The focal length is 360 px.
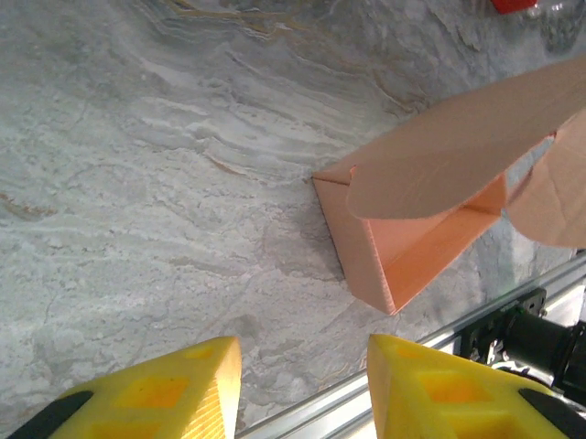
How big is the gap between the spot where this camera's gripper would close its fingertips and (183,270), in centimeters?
12.3

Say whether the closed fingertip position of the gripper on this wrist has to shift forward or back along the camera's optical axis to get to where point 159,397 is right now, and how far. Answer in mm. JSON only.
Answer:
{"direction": "back", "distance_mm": 22}

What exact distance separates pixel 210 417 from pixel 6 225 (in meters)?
0.138

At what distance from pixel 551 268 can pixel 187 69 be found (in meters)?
0.576

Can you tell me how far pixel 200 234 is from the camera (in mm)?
199

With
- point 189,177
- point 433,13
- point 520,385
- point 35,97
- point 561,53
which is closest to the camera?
point 520,385

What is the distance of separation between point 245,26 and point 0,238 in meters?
0.153

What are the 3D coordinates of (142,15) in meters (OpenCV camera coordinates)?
(-0.071, -0.093, 0.162)

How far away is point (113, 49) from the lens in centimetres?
15.8

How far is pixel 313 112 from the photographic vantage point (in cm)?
22.7

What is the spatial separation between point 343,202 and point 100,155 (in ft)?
0.431

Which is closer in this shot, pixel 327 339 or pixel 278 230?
pixel 278 230

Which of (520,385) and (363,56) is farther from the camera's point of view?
(363,56)

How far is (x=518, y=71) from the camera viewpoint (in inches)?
14.35

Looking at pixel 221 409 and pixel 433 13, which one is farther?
pixel 433 13

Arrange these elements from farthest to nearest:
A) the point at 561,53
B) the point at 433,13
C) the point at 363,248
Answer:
the point at 561,53 > the point at 433,13 > the point at 363,248

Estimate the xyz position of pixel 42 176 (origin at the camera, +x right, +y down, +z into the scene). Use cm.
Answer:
(-10.9, -1.8, 15.2)

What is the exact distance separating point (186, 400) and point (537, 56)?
1.544 feet

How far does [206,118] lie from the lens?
0.189m

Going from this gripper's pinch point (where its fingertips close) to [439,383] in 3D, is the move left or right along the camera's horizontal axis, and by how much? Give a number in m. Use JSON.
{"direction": "right", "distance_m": 0.026}

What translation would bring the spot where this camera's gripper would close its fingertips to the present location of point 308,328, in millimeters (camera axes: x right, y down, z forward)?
(6, 44, 168)

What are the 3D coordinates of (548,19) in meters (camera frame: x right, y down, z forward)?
(0.266, -0.212, 0.376)

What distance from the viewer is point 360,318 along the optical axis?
0.294 metres

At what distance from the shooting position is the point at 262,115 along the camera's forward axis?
20.7 cm

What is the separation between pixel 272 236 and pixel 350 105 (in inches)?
4.06

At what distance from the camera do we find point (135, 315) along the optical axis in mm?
187

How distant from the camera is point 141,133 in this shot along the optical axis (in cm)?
17.1
